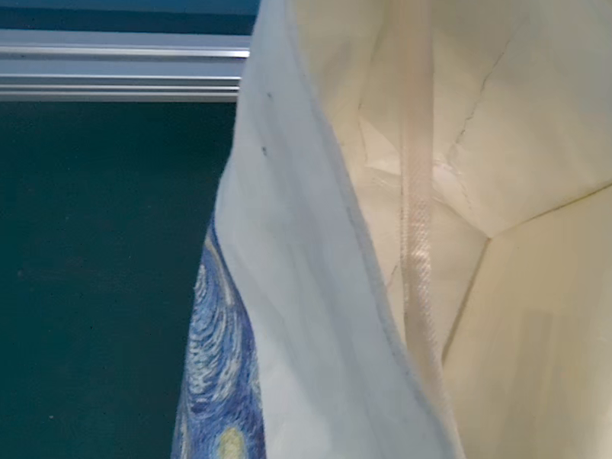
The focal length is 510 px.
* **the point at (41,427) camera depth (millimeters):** 397
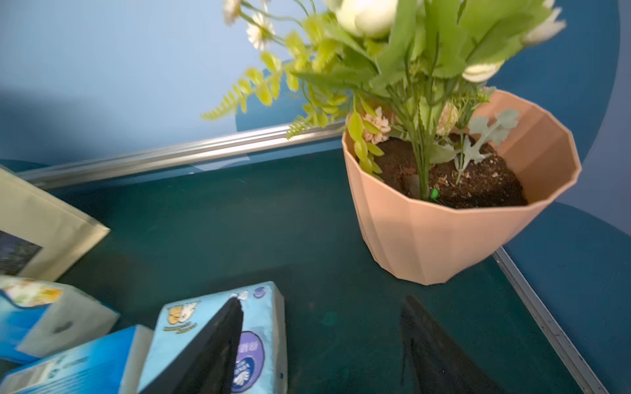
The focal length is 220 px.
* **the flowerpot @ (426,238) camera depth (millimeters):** 202
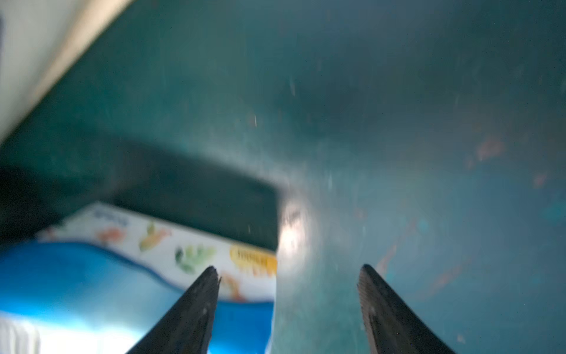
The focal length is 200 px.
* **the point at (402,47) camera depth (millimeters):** 109
